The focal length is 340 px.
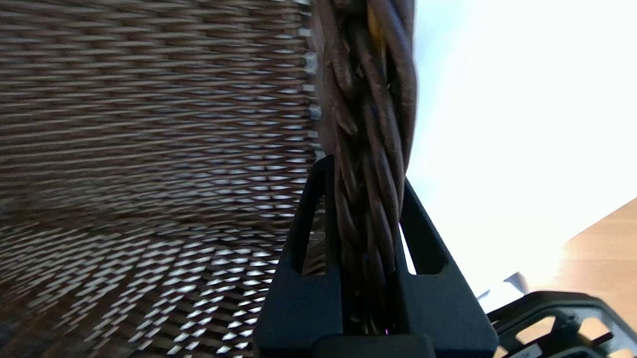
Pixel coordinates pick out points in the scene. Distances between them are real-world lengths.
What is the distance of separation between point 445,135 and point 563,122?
0.239ft

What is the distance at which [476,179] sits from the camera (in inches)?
9.15

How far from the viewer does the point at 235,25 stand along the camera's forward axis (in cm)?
18.3

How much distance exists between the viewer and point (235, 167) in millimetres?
210

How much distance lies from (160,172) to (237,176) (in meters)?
0.046

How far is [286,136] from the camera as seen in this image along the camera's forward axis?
0.682ft

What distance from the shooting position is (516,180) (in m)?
0.232

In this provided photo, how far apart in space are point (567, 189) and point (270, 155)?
19.7 centimetres

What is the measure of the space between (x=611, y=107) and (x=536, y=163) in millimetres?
51

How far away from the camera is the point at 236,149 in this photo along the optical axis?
8.22 inches

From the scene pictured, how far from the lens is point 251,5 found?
0.186 meters

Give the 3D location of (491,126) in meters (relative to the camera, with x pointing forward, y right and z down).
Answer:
(0.217, 0.110, -0.033)

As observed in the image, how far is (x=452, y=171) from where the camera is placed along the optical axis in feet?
0.753

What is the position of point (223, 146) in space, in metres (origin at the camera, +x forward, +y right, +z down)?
(0.207, -0.057, -0.020)

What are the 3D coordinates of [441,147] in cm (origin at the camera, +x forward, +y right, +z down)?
(22.3, 8.0, -2.1)

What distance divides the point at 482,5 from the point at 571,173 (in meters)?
0.123

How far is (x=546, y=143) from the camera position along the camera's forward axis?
21.9cm
